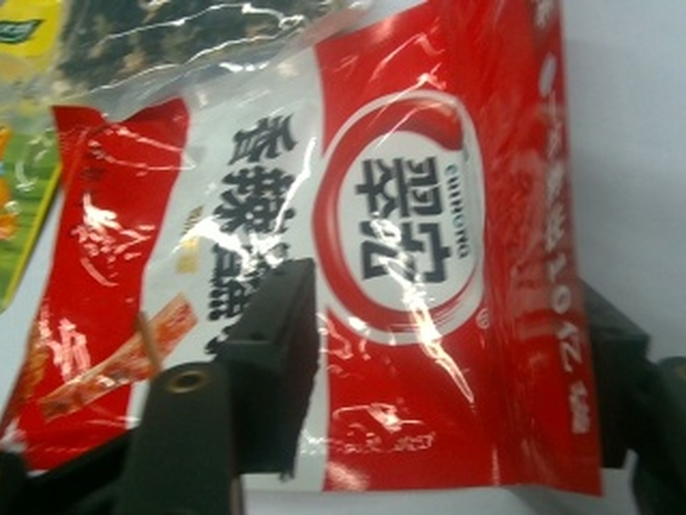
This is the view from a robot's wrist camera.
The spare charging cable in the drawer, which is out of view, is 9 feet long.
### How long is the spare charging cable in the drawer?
9 feet

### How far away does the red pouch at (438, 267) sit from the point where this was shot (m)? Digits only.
0.136

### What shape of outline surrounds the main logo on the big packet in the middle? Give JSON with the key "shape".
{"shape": "oval"}

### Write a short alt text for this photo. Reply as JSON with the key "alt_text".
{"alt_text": "A shiny snack packet with Chinese lettering between dark gripper jaws, with other packets behind it on a pale surface"}

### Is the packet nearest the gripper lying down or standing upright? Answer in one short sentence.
The packet is lying down.

